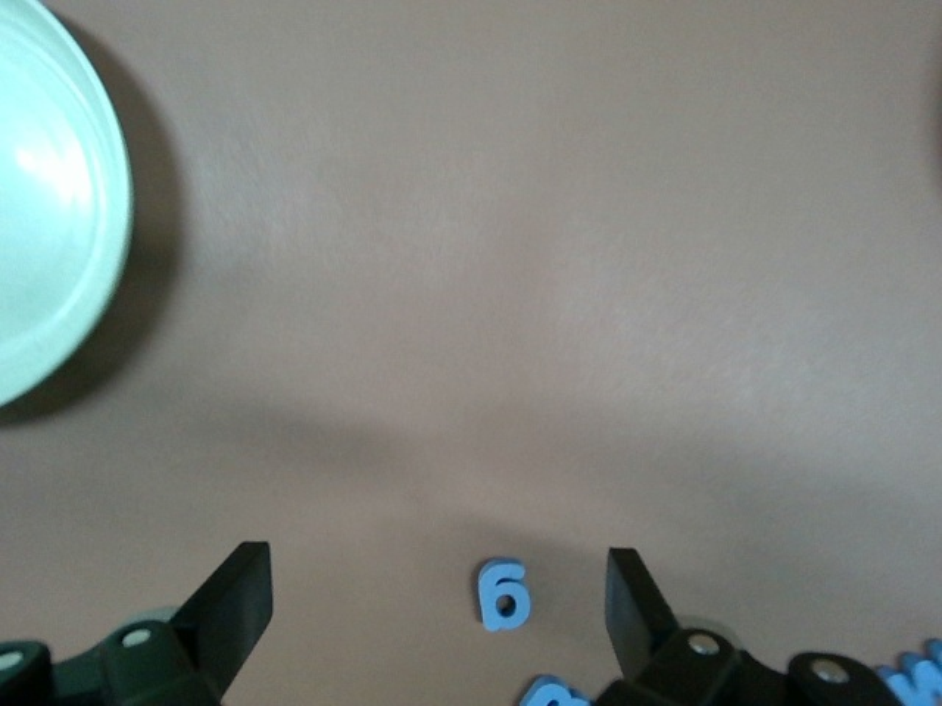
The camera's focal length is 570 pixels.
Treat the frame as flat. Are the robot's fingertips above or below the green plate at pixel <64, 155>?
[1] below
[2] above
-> 1
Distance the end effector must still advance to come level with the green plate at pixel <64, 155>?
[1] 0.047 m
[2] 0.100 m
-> 2
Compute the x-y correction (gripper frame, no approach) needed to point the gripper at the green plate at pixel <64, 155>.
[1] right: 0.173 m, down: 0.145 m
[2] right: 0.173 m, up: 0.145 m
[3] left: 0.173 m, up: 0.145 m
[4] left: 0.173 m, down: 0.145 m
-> 3
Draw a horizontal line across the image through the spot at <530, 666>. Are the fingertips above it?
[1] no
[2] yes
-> 2
